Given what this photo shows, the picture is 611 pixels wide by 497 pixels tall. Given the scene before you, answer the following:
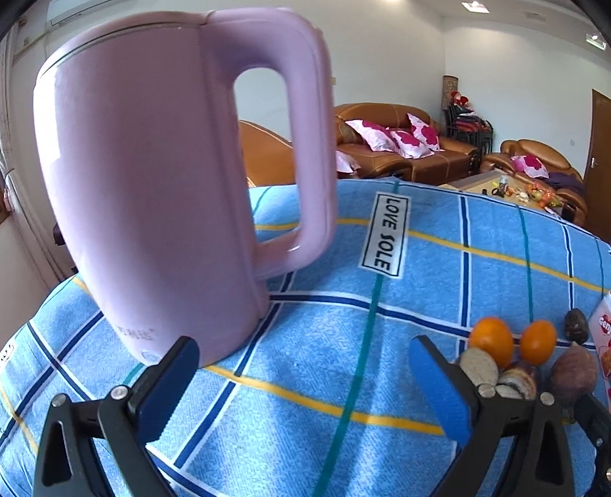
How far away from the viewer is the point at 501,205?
0.218 meters

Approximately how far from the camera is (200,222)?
0.121 metres

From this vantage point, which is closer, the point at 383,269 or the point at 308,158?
the point at 308,158

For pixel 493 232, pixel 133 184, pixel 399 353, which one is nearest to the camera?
pixel 133 184

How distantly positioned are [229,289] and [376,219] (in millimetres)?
146

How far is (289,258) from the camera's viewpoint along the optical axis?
0.162 m

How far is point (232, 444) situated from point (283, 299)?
0.122 meters

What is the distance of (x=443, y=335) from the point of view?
15.7 cm

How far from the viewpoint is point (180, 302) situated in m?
0.127

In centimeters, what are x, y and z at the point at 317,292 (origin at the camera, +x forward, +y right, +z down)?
(19.4, 0.9, 3.4)

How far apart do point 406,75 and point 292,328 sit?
11.955ft

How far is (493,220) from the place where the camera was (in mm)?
209

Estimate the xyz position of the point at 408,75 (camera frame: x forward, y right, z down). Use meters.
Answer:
(2.582, 1.366, -2.348)

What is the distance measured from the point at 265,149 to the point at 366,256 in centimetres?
81.5

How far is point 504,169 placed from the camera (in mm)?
2234

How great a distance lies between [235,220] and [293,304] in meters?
0.088

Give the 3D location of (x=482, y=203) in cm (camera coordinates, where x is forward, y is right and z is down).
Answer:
(22.3, 19.3, -5.3)

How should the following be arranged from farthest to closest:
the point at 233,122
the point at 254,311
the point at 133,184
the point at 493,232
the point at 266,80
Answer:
the point at 266,80 → the point at 493,232 → the point at 254,311 → the point at 233,122 → the point at 133,184

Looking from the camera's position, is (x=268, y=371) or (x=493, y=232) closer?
(x=268, y=371)

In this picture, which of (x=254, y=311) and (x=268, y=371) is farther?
(x=254, y=311)

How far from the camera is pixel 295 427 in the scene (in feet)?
0.377

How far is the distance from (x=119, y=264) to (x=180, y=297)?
40 millimetres

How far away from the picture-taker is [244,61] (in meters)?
0.098
